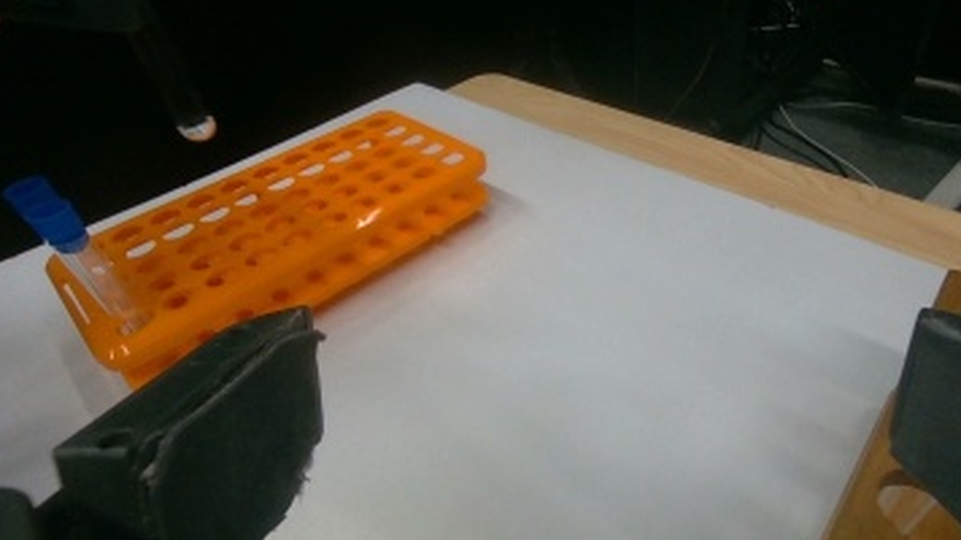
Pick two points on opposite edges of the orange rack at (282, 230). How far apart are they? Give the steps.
Actual span ≈ 24.1 cm
Edge pixels: (80, 326), (480, 151)
Apparent span = √((480 - 80)² + (326 - 151)²) = 437 px
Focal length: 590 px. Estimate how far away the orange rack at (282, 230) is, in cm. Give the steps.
Depth = focal length · actual span / apparent span = 590 · 24.1 / 437 = 32.5 cm
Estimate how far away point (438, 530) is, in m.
0.246
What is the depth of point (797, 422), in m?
0.271
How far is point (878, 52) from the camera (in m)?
1.544
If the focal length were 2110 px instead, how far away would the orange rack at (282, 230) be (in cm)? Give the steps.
Depth = focal length · actual span / apparent span = 2110 · 24.1 / 437 = 116.4 cm
